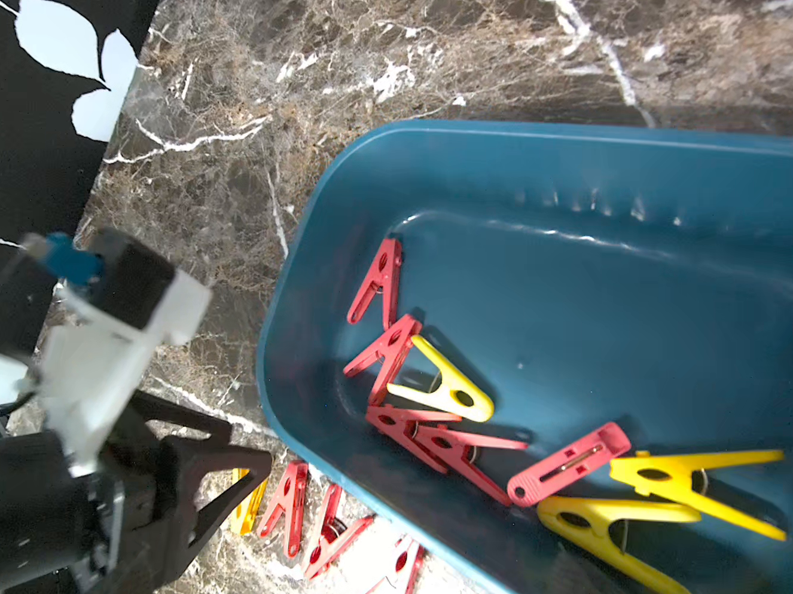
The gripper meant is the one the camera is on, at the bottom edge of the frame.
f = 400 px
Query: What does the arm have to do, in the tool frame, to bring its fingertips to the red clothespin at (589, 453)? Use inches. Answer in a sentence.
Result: Measured from the fingertips in the gripper's own frame, the red clothespin at (589, 453) lies 4.2 in right, 1.2 in down and 3.0 in forward.
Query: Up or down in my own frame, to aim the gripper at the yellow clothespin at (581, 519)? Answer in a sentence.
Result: In the gripper's frame, pointing straight at the yellow clothespin at (581, 519) requires the gripper to move down.
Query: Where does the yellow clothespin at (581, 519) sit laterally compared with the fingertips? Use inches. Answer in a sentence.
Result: Centering the tool tip on the yellow clothespin at (581, 519) calls for a sideways translation of 4.1 in right.
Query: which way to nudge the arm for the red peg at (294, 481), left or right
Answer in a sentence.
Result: With respect to the fingers, the red peg at (294, 481) is located on the left.
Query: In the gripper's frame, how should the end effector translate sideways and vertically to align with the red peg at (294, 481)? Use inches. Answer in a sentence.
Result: Aligning the claw with the red peg at (294, 481) in the gripper's own frame takes 1.4 in left and 4.1 in down.
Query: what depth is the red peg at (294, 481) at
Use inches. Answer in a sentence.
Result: The red peg at (294, 481) has a depth from the camera of 10.4 in.
